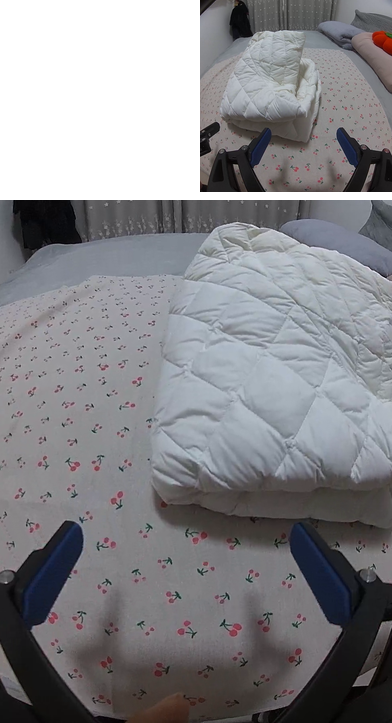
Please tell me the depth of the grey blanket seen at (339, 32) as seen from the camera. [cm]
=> 62.2 cm
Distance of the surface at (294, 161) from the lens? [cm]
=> 15.9 cm
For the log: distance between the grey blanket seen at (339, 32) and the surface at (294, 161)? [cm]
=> 94.9 cm
